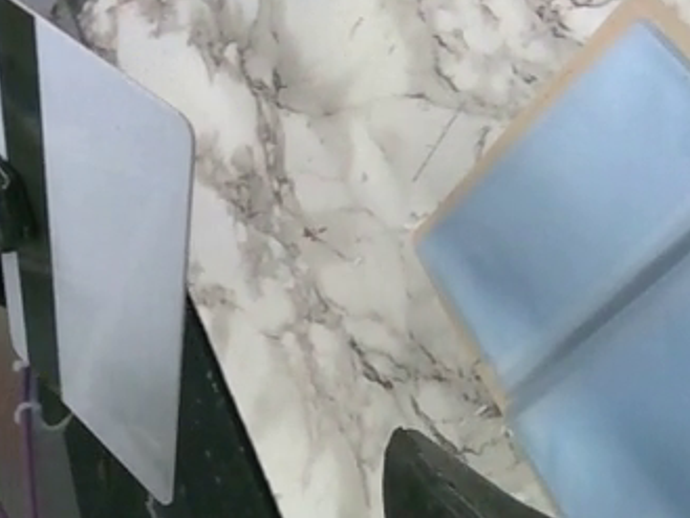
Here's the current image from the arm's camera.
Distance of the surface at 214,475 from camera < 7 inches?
No
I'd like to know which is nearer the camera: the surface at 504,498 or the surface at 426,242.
surface at 504,498
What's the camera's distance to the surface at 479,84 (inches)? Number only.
12.7
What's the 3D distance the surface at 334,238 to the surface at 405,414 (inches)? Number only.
3.3
